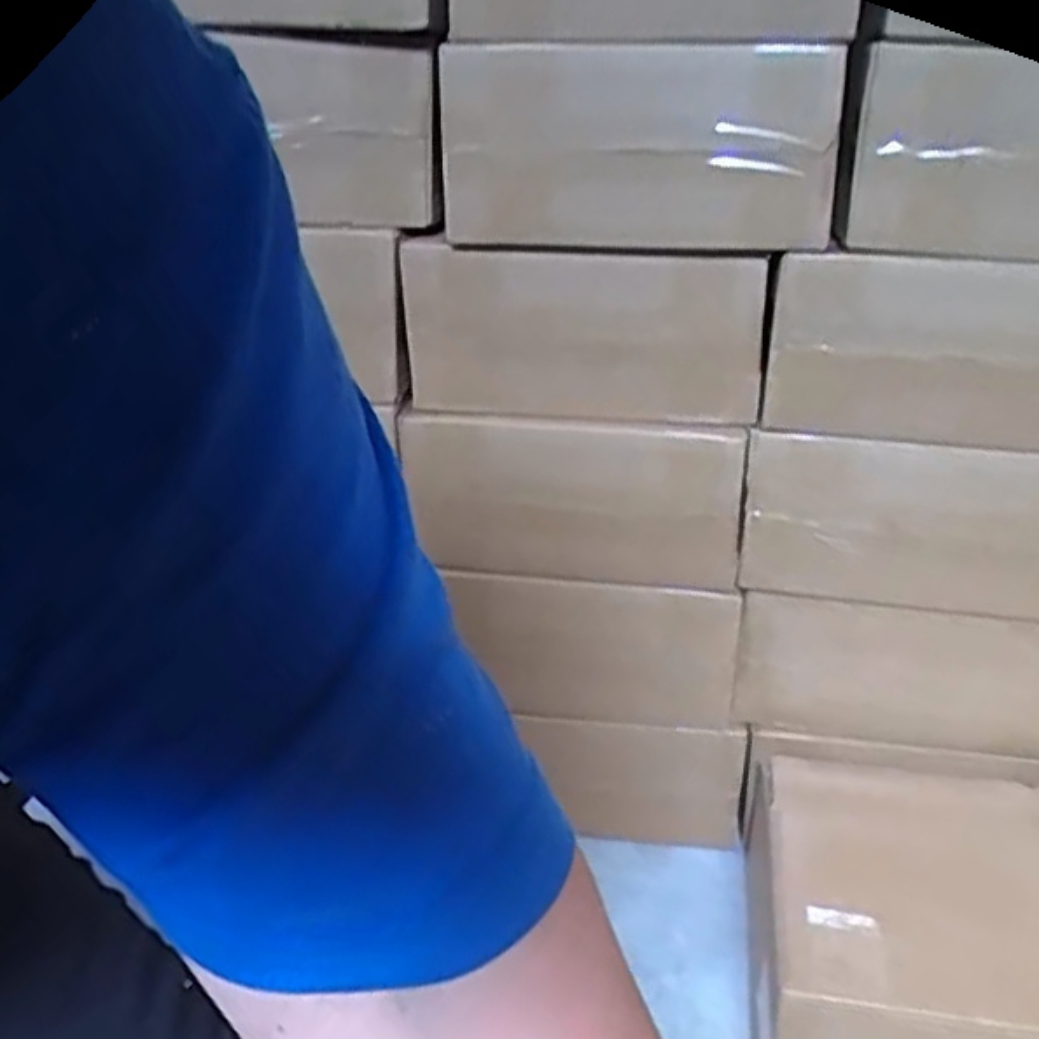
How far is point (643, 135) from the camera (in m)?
0.699
